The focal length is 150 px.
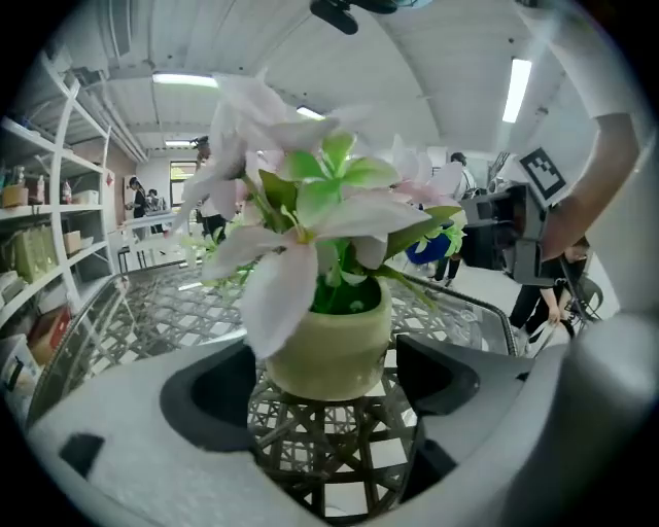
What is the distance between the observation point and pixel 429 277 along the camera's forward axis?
6.362 ft

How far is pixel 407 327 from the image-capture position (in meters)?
0.203
